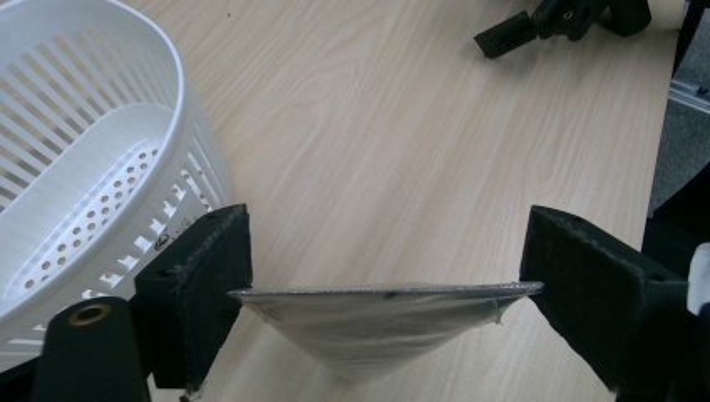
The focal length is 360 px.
| depth at the spot at pixel (538, 386) | 7.7 in |
| the spot at pixel (518, 156) z-depth | 10.1 in |
| the spot at pixel (228, 193)/the spot at pixel (367, 136) closer to camera | The spot at pixel (228, 193) |
| measured depth of the spot at pixel (0, 285) | 7.8 in |
